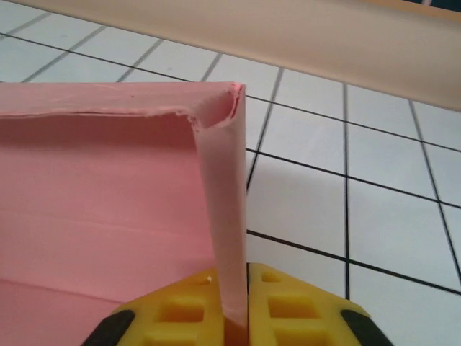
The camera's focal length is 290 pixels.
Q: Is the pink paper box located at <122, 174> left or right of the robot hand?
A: I'm going with left.
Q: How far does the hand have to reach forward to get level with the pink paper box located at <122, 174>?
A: 2 inches or so.
